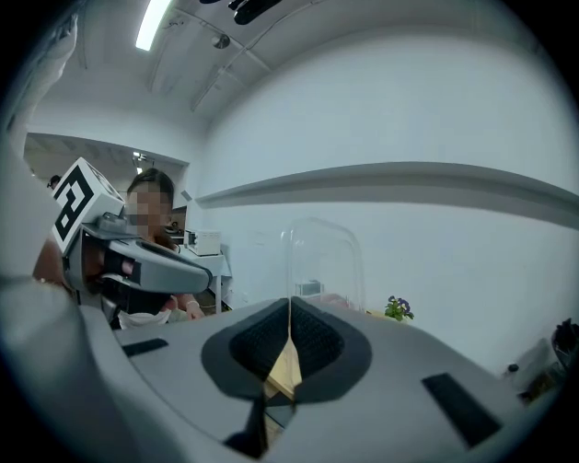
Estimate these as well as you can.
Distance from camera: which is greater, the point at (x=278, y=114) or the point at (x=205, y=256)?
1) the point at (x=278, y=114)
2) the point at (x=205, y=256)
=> 2
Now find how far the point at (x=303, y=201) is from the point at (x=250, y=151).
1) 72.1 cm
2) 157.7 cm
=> 1
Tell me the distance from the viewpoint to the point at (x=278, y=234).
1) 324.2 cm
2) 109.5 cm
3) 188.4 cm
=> 2
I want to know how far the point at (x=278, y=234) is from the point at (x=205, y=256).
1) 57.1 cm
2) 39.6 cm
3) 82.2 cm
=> 3
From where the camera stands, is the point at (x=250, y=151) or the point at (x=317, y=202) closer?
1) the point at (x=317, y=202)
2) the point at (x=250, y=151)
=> 1
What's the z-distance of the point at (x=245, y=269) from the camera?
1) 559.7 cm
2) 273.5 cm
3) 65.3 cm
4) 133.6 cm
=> 4
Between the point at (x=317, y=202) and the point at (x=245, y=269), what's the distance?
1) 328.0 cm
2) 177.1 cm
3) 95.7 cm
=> 3
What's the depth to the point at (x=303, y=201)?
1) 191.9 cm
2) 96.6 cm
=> 2
